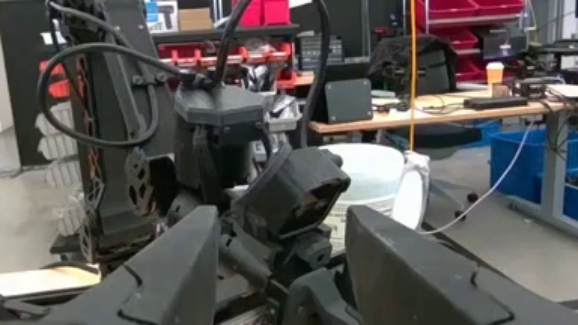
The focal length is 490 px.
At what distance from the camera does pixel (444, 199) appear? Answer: Looks like 336.1cm.
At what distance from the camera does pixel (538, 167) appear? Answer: Looks like 313.7cm.
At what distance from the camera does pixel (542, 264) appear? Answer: Looks like 253.7cm.
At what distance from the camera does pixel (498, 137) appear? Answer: Looks like 331.3cm.
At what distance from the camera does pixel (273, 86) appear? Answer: Looks like 216.0cm.
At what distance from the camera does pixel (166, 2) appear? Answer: Looks like 211.9cm.
